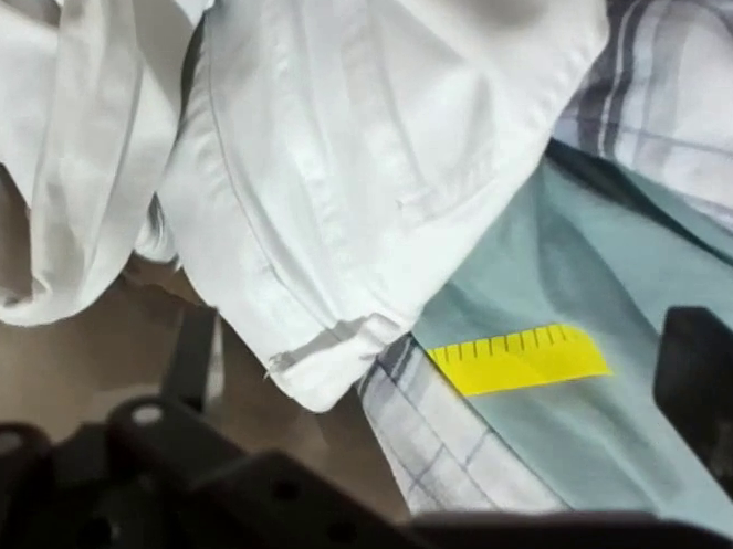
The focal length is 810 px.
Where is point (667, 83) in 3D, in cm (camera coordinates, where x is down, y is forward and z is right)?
(-5.3, 23.1, 8.2)

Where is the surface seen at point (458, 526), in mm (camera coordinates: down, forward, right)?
(30, 98, 11)

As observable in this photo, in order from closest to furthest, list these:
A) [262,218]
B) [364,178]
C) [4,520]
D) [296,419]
[4,520], [364,178], [262,218], [296,419]

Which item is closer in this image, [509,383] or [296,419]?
[509,383]

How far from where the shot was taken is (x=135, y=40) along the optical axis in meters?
0.251

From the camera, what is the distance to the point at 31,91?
0.791 ft

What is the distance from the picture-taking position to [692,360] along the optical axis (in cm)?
15.5

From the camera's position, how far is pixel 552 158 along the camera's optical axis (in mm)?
265

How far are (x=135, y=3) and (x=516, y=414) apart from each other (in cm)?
18.6

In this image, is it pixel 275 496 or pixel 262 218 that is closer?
pixel 275 496

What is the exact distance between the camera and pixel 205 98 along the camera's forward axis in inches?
11.55

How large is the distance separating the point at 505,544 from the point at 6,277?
21.1 cm

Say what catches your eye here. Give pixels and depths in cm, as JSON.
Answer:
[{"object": "yellow strip", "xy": [520, 359], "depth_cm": 27.6}, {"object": "blue-green cloth", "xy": [603, 260], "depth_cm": 25.5}, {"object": "white short", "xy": [354, 101], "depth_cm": 25.4}]

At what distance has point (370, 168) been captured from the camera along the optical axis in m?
0.253

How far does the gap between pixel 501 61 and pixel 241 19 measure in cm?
11.5

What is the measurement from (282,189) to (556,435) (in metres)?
0.123

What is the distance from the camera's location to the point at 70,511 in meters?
0.109

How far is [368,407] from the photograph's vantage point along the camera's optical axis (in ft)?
1.123
